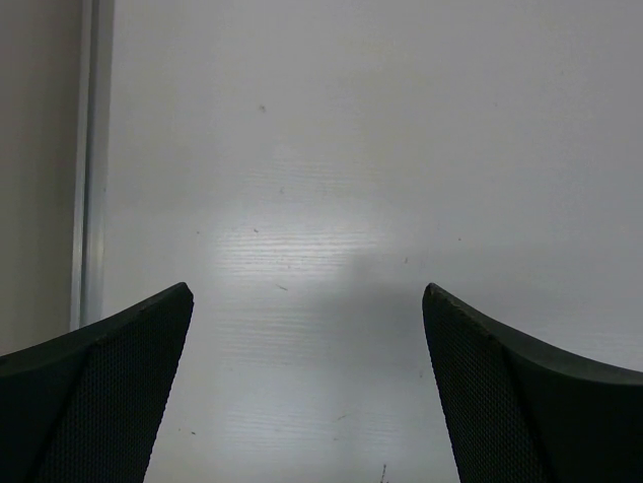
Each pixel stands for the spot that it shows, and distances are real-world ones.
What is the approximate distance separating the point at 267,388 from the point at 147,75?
0.321 m

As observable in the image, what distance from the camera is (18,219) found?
35.9cm

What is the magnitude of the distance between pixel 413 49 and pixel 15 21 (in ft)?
1.179

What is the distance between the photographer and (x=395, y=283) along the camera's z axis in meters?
0.356

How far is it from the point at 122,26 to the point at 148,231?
0.208 meters

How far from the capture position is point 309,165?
0.369 meters

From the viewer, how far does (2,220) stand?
0.343m

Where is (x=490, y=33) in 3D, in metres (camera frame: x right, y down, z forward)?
(0.154, -0.189, 0.362)

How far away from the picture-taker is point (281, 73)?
377 millimetres

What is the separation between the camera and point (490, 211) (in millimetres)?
353

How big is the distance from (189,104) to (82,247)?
174 mm

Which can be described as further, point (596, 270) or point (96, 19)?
point (96, 19)

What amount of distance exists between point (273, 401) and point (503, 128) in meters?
0.322

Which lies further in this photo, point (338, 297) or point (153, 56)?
point (153, 56)

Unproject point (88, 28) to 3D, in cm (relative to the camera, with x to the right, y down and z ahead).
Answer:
(-23.6, -21.6, 40.1)

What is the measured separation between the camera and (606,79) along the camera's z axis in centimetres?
35.1

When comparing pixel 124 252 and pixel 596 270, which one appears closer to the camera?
pixel 596 270

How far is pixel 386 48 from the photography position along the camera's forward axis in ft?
1.212

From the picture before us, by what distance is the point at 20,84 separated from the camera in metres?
0.359

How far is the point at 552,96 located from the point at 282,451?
0.400 meters

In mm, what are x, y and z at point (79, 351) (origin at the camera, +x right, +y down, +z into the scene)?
(-52, 23, 84)
